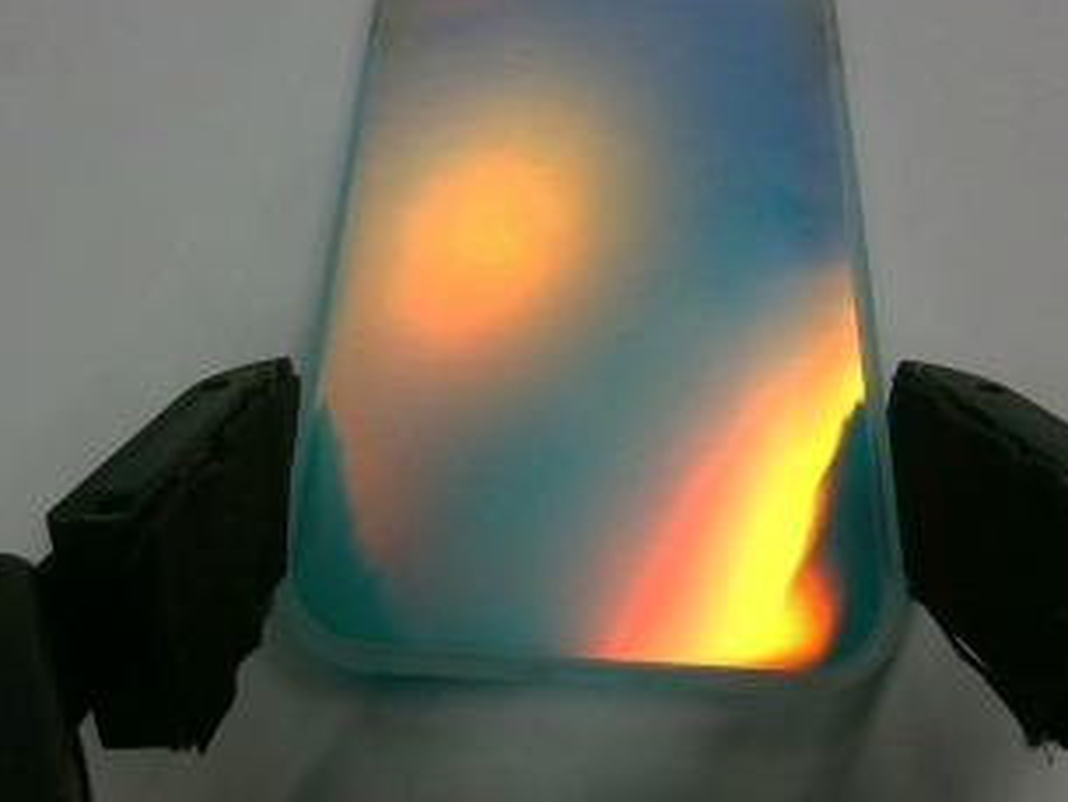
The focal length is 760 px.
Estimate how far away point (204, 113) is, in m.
0.131
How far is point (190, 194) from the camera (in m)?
0.125
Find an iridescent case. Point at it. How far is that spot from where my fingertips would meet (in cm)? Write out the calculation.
Where the fingertips would meet: pixel (583, 433), depth ≈ 11.4 cm
Iridescent case: pixel (593, 492), depth ≈ 9.3 cm
Ahead = object depth - fingertip depth = 9.3 - 11.4 = -2.1 cm
Right of the fingertips ≈ 0.0 cm
Down from the fingertips ≈ 0.6 cm
Distance = √(ahead² + right² + down²) = √((-2.1)² + 0.0² + 0.6²) = 2.2 cm
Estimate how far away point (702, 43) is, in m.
0.120
